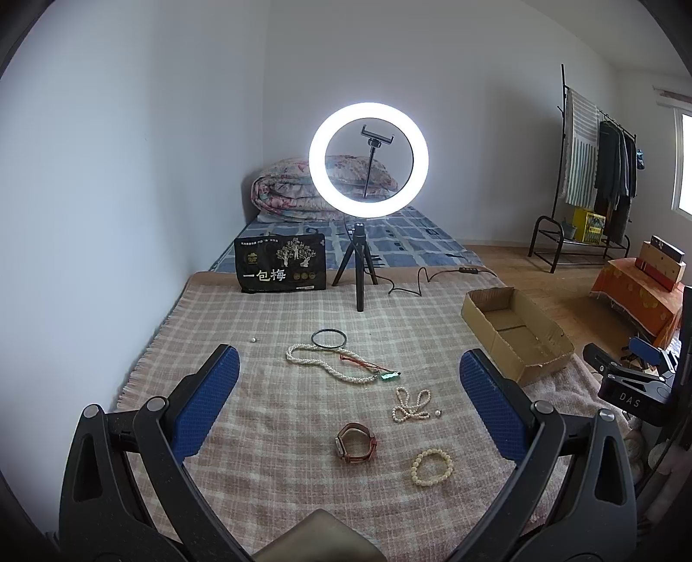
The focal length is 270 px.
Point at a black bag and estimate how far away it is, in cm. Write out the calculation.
Pixel: (272, 262)
Opposite edges: (235, 264), (325, 261)
Apparent size = √((325 - 235)² + (264 - 261)²) = 90 px
Physical size ≈ 23.3 cm
Distance from the camera = focal length × physical size / apparent size = 270 × 23.3 / 90 = 69.9 cm
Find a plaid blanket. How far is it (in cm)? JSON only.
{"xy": [267, 465], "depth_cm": 27.8}
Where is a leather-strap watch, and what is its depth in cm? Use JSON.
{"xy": [357, 426], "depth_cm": 33.5}
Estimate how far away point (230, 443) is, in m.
0.299
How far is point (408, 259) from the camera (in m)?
0.936
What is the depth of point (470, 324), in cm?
55.0
